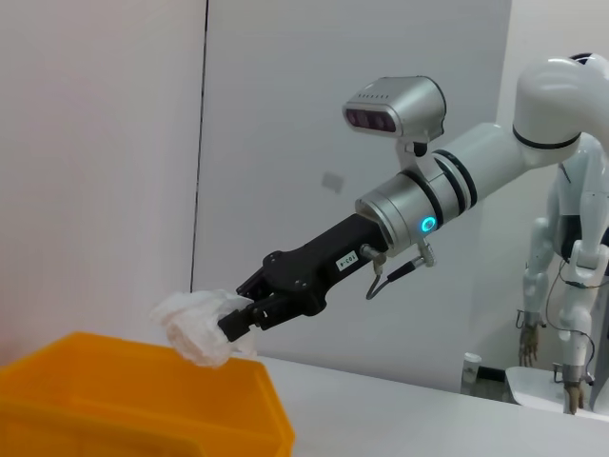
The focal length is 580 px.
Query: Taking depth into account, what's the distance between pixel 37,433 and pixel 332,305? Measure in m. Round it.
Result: 0.46 metres
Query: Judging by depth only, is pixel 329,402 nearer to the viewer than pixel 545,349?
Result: yes
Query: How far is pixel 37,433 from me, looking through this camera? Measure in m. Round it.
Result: 0.39 metres
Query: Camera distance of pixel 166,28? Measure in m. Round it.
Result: 0.69 metres
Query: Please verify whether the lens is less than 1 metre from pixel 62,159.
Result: yes
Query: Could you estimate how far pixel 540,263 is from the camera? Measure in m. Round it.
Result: 2.26 metres
